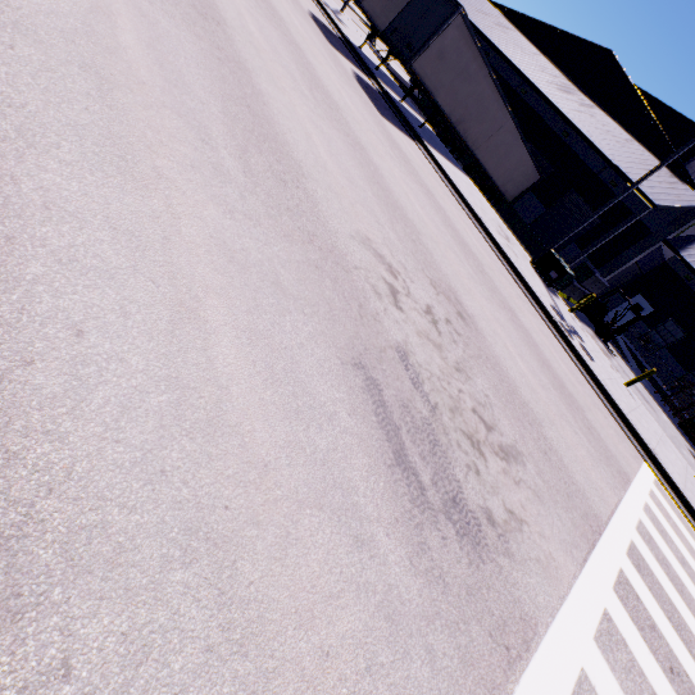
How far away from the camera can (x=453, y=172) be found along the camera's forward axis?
1873 cm

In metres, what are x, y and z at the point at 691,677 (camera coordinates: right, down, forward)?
(4.92, 4.70, 5.97)

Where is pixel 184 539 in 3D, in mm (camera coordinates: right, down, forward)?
(-948, 1109, 2488)

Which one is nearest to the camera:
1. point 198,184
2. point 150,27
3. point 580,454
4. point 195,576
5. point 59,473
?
point 59,473

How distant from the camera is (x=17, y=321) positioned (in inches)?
99.6

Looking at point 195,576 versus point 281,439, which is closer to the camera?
point 195,576

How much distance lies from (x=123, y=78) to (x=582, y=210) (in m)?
28.6

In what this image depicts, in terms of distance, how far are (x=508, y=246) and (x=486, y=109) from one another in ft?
28.8

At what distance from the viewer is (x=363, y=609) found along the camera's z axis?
3.02 metres

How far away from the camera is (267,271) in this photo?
457 cm

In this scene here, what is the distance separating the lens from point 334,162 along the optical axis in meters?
8.38

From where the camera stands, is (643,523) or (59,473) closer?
(59,473)

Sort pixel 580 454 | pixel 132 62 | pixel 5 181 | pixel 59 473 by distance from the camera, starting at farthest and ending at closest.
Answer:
pixel 580 454 → pixel 132 62 → pixel 5 181 → pixel 59 473

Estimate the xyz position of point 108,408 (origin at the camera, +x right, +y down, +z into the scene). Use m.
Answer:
(-1.47, 0.37, 2.61)

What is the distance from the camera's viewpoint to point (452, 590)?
12.2 feet

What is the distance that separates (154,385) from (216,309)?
3.33 feet

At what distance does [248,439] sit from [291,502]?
0.57 m

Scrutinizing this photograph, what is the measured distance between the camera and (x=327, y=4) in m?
24.8

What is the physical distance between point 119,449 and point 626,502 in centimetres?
978

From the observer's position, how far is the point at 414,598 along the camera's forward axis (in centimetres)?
339

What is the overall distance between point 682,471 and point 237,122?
56.2 ft

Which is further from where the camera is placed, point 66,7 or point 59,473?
point 66,7

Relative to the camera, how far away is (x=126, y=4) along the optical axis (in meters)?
5.99
